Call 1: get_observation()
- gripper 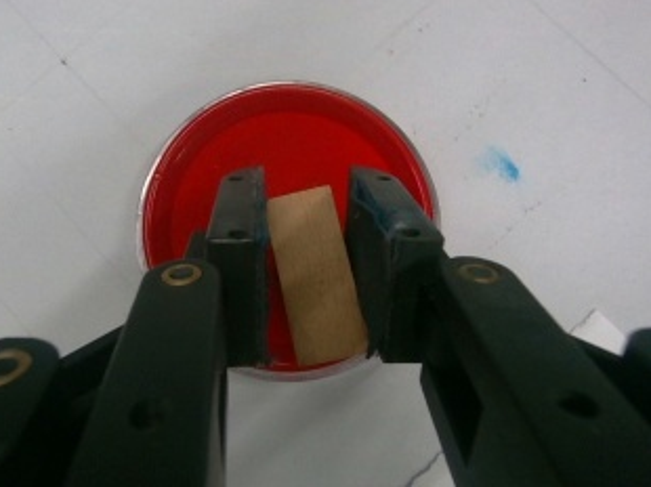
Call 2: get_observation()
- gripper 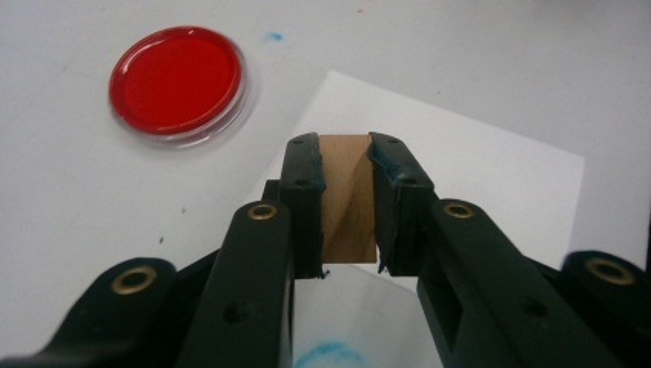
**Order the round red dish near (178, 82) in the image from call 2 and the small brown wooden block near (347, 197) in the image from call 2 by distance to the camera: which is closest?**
The closer one is the small brown wooden block.

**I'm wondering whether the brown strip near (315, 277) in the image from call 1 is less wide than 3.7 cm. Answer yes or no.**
yes

